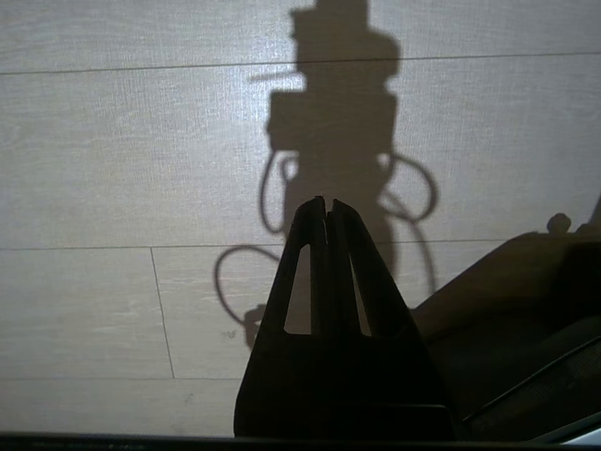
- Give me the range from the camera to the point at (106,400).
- Depth: 568 mm.
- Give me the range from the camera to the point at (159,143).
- Depth: 439 mm.
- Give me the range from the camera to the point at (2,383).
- Depth: 559 mm.
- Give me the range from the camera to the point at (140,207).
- Depth: 464 mm.
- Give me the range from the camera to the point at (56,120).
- Depth: 430 mm.
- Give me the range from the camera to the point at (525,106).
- Depth: 427 mm.
